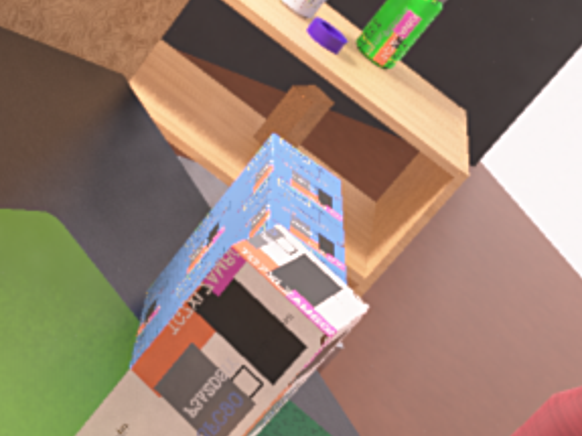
1. Which one's further back, the surface at (175, 234) or the box at (193, 400)?
the surface at (175, 234)
2. How much greater is the camera distance to the surface at (3, 27) than to the surface at (112, 359)?
0.353 m
3. Need the camera-distance difference: the surface at (157, 295) minus the surface at (149, 355).
0.303 m
